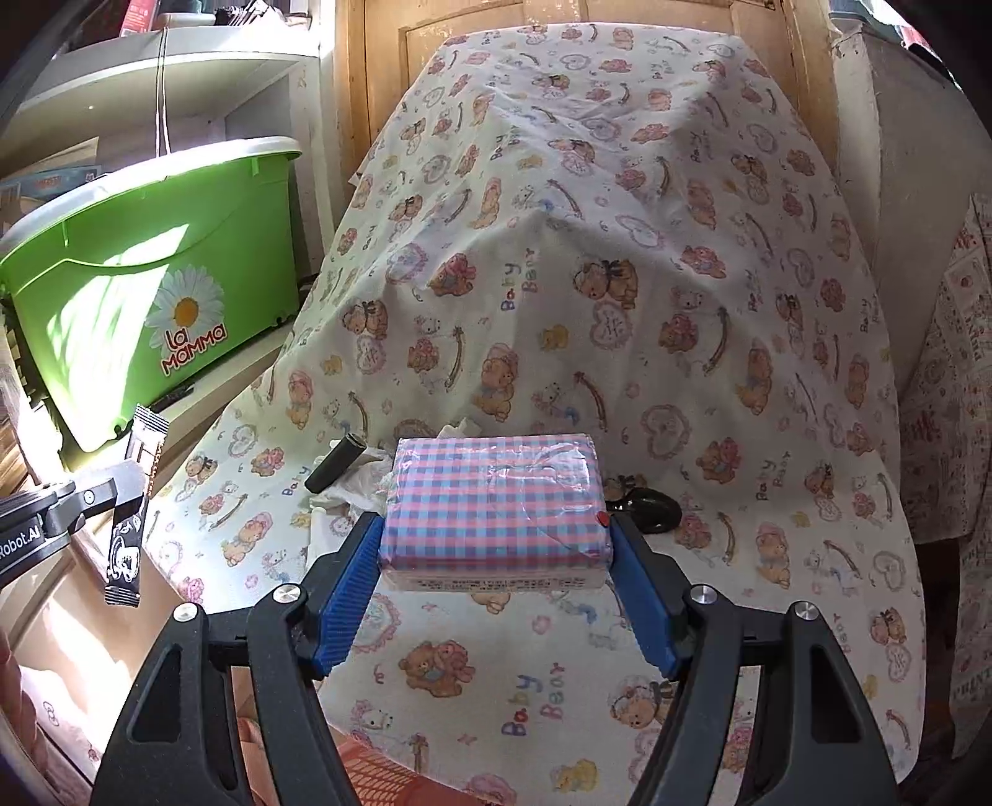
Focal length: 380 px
true width of the pink-and-blue checked tissue pack	6.8 cm
the pink-and-blue checked tissue pack camera range	11.4 cm
